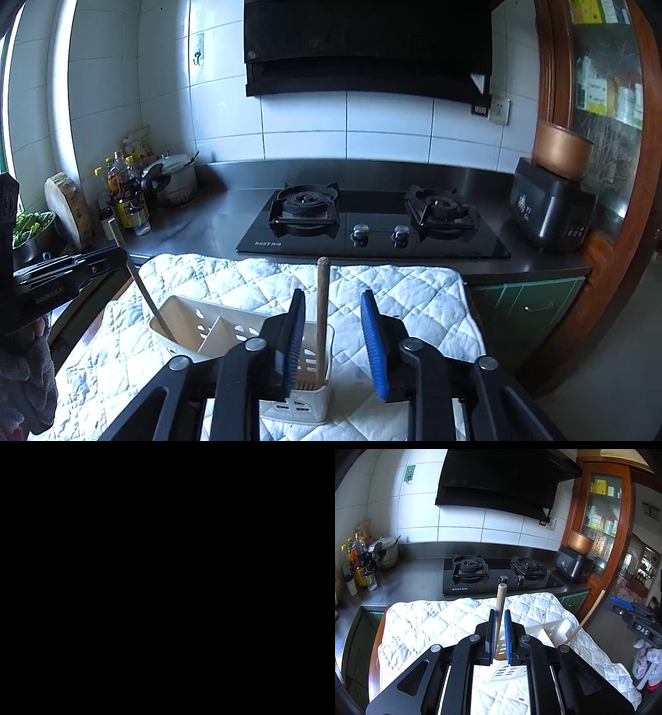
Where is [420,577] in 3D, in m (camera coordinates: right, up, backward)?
(-0.428, 0.019, -0.585)

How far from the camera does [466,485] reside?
0.600 metres

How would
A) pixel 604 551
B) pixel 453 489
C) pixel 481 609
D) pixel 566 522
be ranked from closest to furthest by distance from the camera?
pixel 481 609 → pixel 453 489 → pixel 604 551 → pixel 566 522

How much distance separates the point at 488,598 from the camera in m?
0.559

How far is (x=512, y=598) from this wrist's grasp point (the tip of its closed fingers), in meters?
0.420

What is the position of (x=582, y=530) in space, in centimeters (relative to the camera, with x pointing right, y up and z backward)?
(83.3, 51.6, -100.1)

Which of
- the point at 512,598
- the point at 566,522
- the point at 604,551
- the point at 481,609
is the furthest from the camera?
the point at 566,522

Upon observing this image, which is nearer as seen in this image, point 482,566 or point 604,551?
point 482,566

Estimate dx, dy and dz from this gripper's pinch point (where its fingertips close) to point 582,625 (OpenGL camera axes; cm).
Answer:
(17.5, -5.9, -8.5)

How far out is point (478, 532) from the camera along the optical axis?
89.2cm

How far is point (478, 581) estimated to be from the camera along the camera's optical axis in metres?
0.661

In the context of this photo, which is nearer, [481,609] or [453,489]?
[481,609]

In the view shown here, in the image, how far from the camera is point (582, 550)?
805 millimetres

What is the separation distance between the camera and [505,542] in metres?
1.013

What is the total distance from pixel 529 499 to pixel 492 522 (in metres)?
0.339

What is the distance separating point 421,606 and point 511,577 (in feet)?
1.742

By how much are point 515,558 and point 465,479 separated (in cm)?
66.8

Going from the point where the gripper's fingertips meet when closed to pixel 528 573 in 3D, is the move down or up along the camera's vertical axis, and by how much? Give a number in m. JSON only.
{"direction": "up", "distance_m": 0.089}

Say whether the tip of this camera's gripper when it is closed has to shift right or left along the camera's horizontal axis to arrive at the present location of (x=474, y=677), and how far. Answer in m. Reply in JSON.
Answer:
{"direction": "left", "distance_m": 0.060}

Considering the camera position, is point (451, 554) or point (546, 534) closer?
point (451, 554)

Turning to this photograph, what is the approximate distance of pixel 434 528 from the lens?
75.5 cm

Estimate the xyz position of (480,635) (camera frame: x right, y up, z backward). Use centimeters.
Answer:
(-1.2, -3.5, -7.6)

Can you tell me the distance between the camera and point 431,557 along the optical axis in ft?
2.701

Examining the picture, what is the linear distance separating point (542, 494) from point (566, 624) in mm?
969

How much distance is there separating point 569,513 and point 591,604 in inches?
36.63

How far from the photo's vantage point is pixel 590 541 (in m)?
0.749

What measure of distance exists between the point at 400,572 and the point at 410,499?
0.513m
